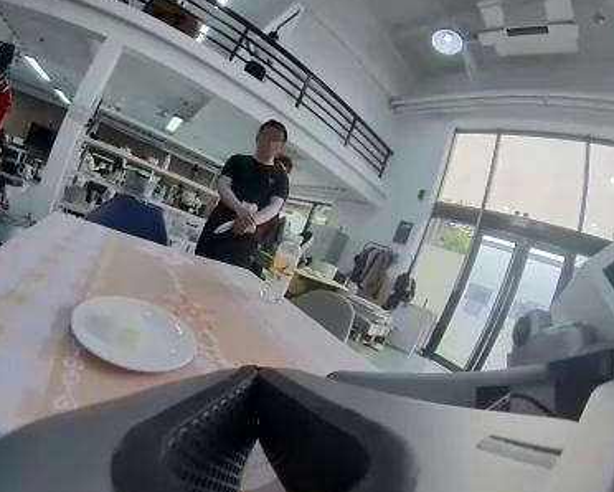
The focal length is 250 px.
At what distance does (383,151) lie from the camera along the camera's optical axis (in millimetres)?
5099

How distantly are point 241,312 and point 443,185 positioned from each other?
17.306ft

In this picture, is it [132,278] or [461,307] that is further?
[461,307]

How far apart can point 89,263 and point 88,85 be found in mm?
2893

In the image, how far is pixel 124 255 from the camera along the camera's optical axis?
0.454 metres

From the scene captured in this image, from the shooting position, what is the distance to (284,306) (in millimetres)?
659

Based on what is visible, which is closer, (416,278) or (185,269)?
(185,269)

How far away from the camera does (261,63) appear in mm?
3152

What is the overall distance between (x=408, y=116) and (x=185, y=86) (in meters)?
4.653

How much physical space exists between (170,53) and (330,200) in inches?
165.07

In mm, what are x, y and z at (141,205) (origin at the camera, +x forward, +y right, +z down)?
(1035, -797, -203)

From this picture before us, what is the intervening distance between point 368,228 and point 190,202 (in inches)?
136.37

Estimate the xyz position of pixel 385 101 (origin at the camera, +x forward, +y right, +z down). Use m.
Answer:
(4.851, 1.722, -2.995)

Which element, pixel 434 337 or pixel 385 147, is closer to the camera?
pixel 434 337

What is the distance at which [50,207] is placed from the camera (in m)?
1.778

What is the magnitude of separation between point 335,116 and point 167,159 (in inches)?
114.06

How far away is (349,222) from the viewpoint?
210.81 inches

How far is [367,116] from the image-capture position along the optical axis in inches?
181.62

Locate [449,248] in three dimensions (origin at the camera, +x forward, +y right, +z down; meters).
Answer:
(4.367, 2.587, 0.041)

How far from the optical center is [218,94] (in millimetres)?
2693

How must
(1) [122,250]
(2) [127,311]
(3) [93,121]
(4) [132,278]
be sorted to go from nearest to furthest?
(2) [127,311]
(4) [132,278]
(1) [122,250]
(3) [93,121]

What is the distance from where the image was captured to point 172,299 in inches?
14.79

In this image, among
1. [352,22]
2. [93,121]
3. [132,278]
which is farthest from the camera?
[352,22]
